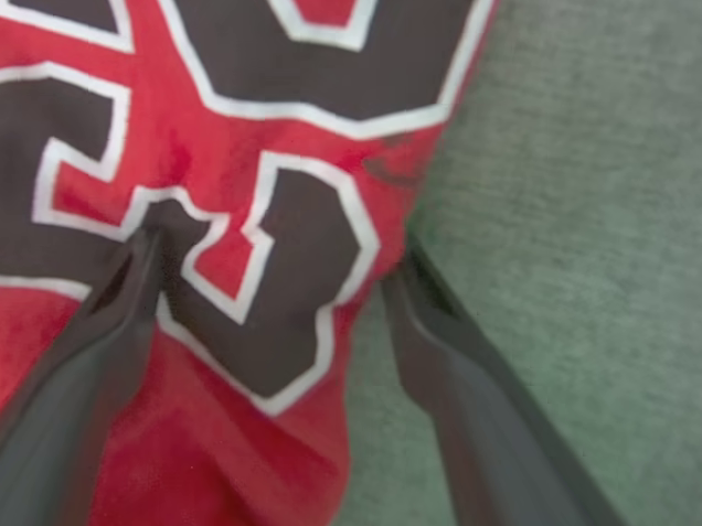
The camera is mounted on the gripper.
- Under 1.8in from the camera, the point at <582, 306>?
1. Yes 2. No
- 2.
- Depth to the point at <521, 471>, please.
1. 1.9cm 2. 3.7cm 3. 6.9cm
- 3.
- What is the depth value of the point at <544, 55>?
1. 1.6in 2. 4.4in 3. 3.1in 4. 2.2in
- 3.
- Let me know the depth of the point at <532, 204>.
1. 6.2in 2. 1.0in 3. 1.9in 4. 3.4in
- 4.
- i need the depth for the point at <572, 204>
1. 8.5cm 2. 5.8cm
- 1.
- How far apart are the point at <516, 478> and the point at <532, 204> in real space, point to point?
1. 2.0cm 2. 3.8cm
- 2.
